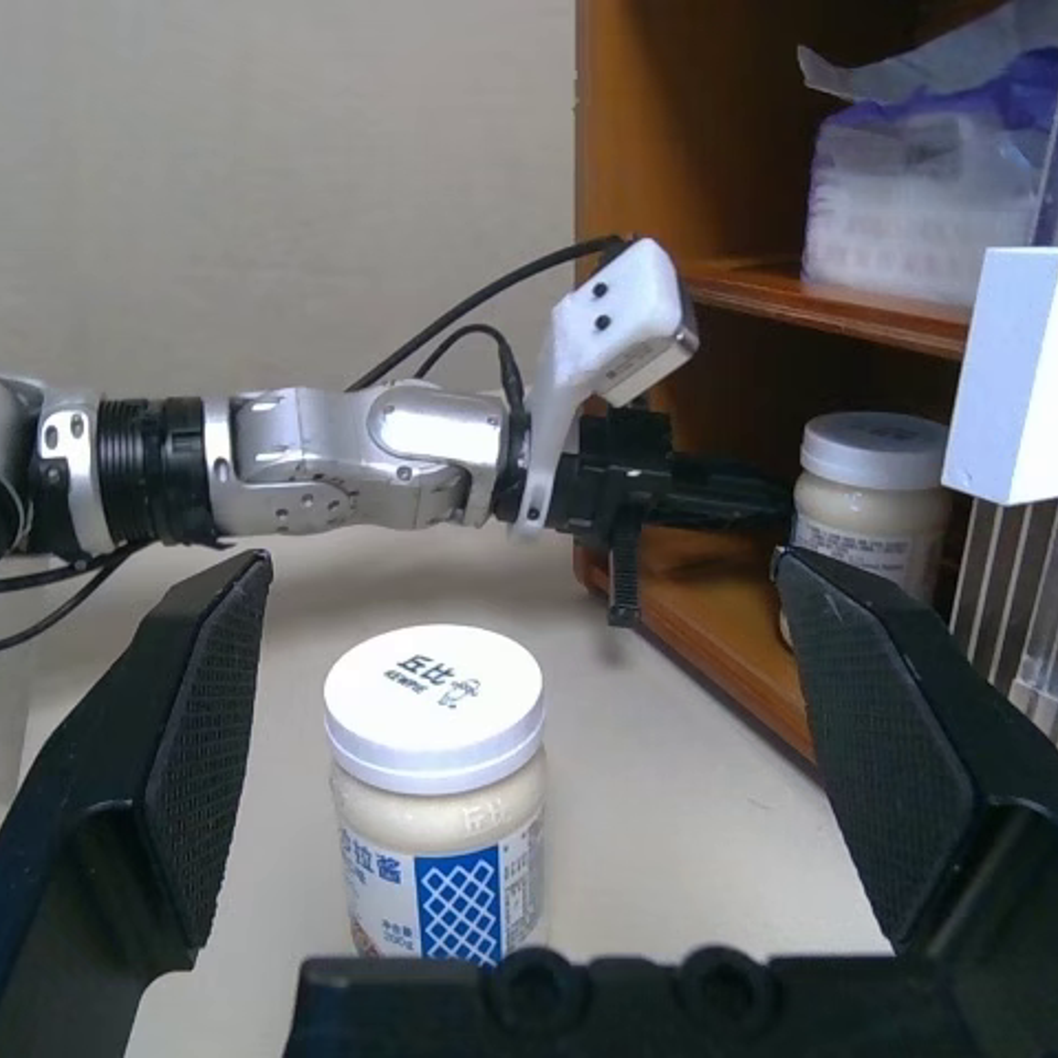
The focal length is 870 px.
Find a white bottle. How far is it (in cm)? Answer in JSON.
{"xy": [433, 704], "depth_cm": 22.0}
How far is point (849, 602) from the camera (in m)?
0.090
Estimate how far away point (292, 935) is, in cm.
27.1
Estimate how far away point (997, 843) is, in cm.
6.8
